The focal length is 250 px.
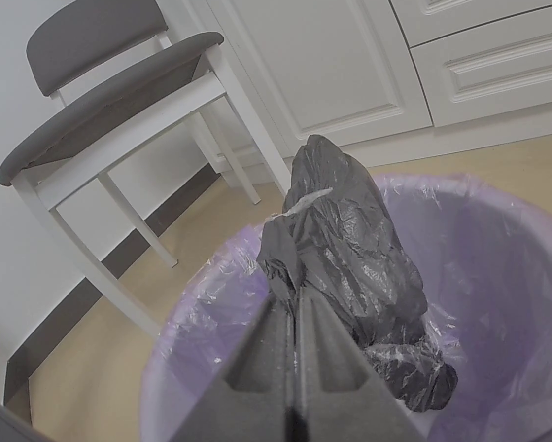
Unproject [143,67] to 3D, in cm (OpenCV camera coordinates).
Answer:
(-17.5, -18.7, 26.7)

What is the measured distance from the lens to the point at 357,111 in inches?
21.15

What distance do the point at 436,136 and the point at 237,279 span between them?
53.1cm

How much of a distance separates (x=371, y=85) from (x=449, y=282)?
0.47 meters

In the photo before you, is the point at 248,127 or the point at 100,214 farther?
the point at 100,214

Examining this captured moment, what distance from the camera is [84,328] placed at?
28.58 inches

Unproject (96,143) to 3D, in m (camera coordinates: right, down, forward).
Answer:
(-0.240, -0.090, 0.289)

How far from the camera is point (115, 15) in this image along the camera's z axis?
18.13 inches

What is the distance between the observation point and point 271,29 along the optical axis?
0.48m

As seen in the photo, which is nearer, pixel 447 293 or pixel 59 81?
pixel 447 293

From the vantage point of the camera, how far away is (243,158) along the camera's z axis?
0.86m

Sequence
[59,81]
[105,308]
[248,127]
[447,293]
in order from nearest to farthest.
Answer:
[447,293] → [248,127] → [59,81] → [105,308]

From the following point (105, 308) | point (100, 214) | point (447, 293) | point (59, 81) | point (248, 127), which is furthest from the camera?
point (100, 214)

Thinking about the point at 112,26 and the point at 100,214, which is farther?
the point at 100,214

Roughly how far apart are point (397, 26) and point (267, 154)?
1.150ft

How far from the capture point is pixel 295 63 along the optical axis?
0.52 meters

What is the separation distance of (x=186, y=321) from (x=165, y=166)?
3.324 ft

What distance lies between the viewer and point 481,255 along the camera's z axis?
124 millimetres

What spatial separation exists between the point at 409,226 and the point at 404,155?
19.10 inches

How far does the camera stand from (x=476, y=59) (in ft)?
1.07

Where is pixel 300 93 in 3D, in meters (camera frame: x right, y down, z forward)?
(0.061, -0.310, 0.574)

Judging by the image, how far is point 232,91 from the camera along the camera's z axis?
346mm
